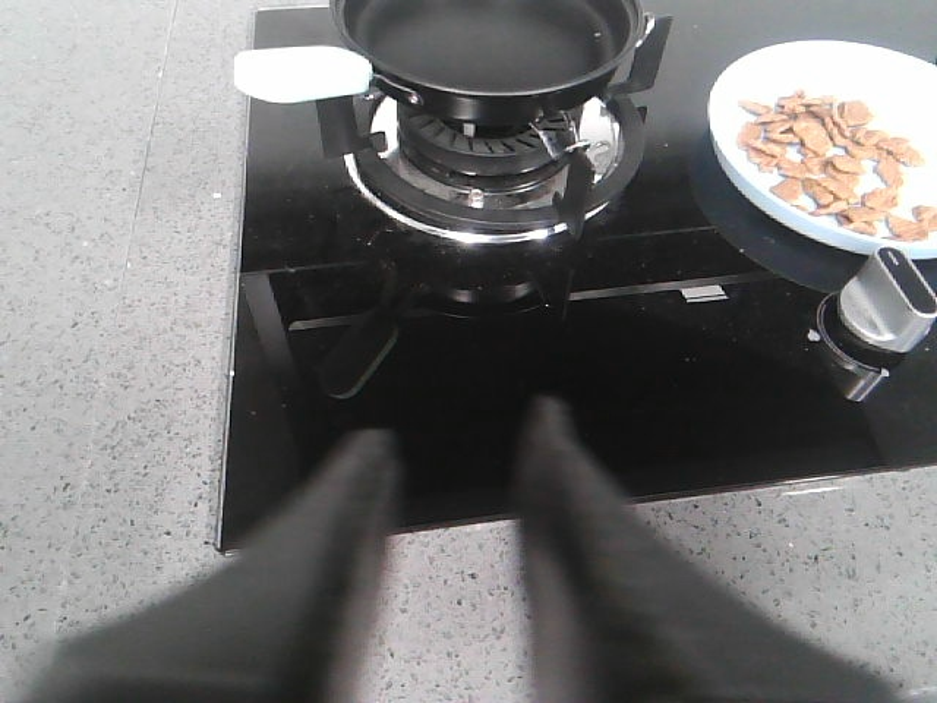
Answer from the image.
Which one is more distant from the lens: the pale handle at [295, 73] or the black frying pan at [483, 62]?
black frying pan
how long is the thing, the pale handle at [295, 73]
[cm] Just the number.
6.0
